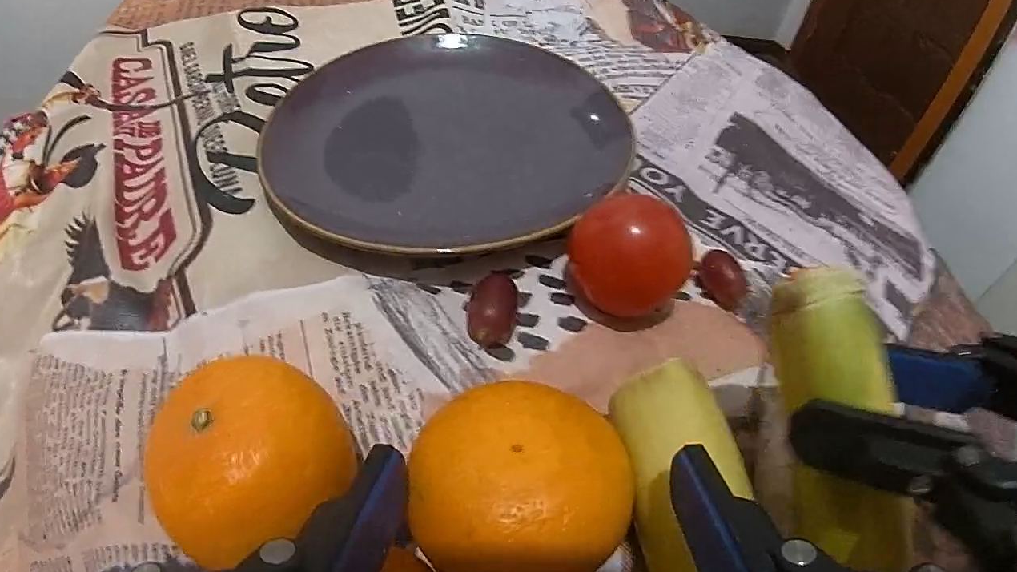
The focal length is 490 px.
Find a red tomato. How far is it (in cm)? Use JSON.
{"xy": [628, 246], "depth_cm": 17.3}
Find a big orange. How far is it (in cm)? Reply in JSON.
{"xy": [521, 489], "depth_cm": 11.3}
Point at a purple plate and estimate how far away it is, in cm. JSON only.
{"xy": [423, 145], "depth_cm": 23.4}
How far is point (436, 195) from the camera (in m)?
0.217
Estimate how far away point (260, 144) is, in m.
0.205
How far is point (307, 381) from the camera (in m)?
0.128
